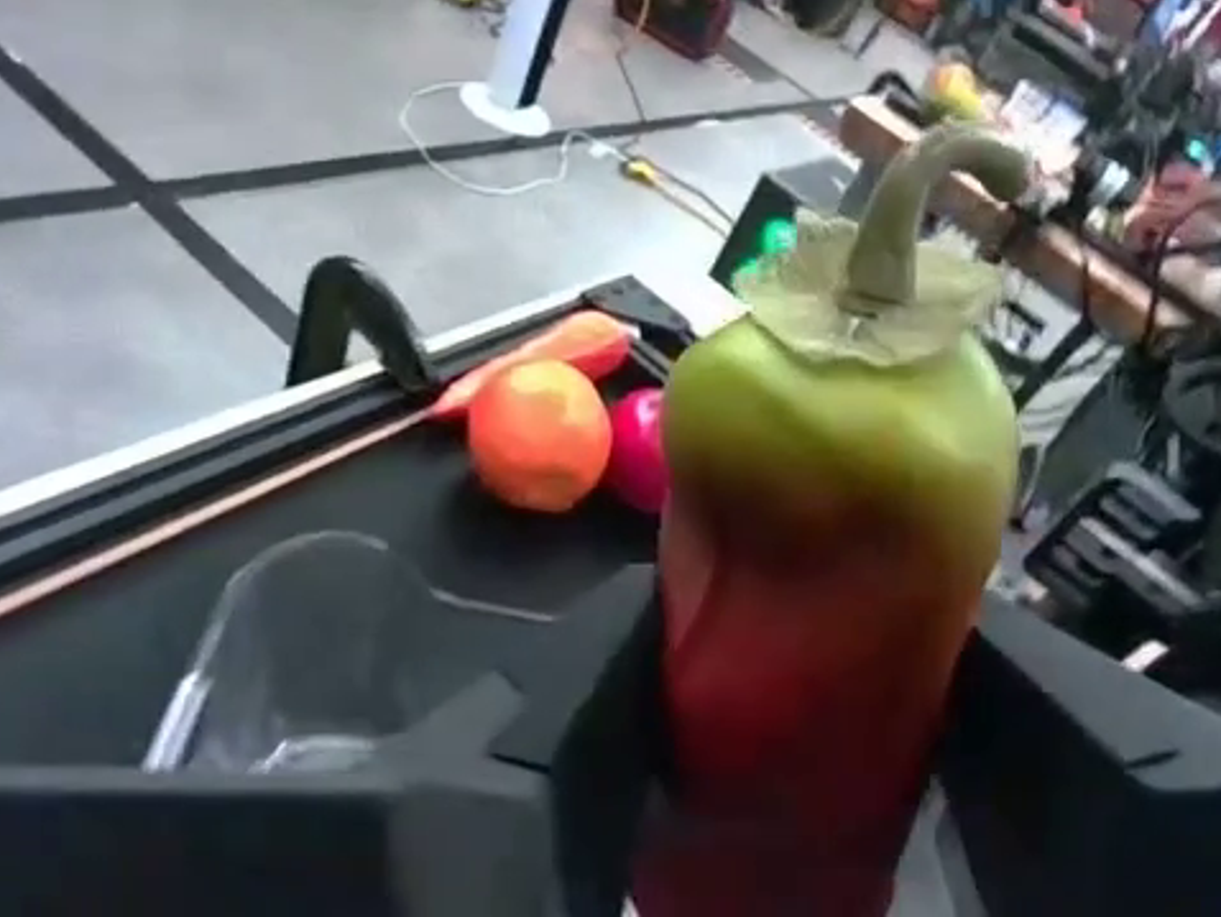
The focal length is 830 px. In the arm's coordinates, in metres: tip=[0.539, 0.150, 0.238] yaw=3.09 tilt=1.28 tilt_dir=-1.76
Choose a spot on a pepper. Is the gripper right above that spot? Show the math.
Pepper: pixel (831, 560)
Where the gripper would land: (797, 608)
Error right in the picture ≈ -0.013 m (measured parallel to the ground, though from here the point appears right of the landing spot)
Error up in the picture ≈ -0.022 m (measured parallel to the ground, though from here the point appears above the landing spot)
Picture right, in the arm's axes = (cos(yaw), sin(yaw)) = (cos(3.09), sin(3.09)) = (-0.999, 0.052)
Picture up, in the arm's axes = (-sin(yaw), cos(yaw)) = (-0.052, -0.999)
Move = error right * picture right + error up * picture up = -0.013 * (-0.999, 0.052) + (-0.022) * (-0.052, -0.999) = (0.014, 0.021) m
Target = tip + move = (0.539, 0.150) + (0.014, 0.021) = (0.553, 0.171) m
Distance to move = sqrt(0.014^2 + 0.021^2) = 0.025 m
Lined up (within 0.02 m)? 0.025 >= 0.02, so no
